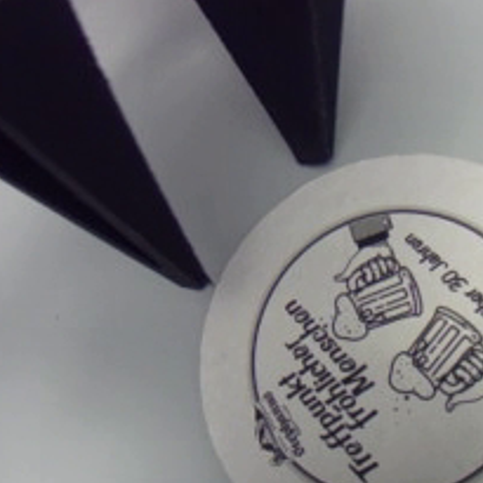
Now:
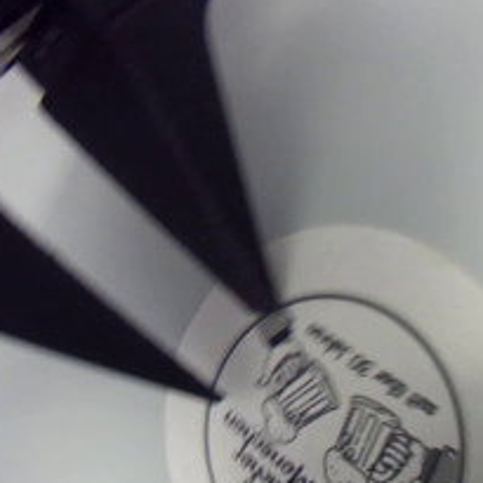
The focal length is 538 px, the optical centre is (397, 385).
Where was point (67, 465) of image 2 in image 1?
out of view
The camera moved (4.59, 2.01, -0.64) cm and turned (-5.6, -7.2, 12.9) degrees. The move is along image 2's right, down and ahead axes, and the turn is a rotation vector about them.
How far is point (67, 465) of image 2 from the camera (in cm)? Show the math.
Same point in image 1: out of view, so can't triangulate
Depth ≈ 16.3 cm
